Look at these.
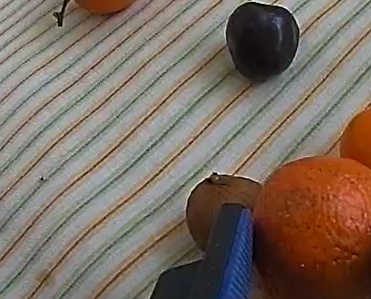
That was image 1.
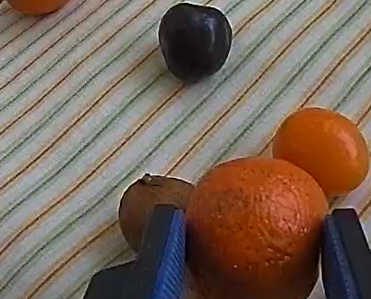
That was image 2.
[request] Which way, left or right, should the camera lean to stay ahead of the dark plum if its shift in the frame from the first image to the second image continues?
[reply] left
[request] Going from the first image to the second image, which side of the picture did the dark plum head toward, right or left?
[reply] left
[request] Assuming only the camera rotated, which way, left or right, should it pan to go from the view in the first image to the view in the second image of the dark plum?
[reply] right
